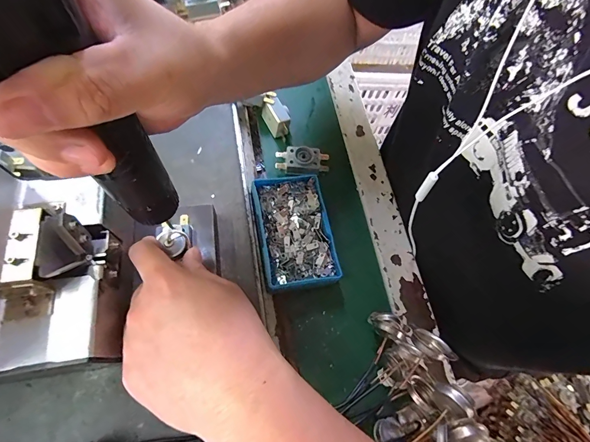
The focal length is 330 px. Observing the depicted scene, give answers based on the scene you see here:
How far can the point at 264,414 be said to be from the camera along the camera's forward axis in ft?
0.52

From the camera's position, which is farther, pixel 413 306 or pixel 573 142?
pixel 413 306

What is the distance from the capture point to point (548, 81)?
203 mm

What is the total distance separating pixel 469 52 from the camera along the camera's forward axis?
9.70 inches

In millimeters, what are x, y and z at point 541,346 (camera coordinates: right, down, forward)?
(171, 87, 231)

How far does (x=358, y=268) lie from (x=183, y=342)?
210 millimetres

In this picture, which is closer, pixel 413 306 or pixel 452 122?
pixel 452 122

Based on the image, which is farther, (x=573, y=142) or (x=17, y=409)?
(x=17, y=409)

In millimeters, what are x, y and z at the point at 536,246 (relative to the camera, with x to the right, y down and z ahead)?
(159, 17, 220)

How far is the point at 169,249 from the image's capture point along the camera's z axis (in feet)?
0.85

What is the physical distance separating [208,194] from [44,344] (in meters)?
0.18

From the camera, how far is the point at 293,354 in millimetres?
308

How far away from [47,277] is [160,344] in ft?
0.25

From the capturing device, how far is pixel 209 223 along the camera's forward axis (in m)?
0.29

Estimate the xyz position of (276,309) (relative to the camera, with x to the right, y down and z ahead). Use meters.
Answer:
(-0.018, 0.086, 0.324)

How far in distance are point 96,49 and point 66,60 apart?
0.036 ft

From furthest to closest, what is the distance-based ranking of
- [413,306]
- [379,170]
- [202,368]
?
[379,170] → [413,306] → [202,368]

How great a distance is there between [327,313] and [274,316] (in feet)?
0.17

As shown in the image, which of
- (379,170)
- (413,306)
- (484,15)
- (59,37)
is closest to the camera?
(59,37)

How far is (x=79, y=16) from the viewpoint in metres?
0.11

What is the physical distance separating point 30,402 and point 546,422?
65.7 centimetres

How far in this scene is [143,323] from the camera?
0.19 metres

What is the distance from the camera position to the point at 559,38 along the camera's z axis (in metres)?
0.19
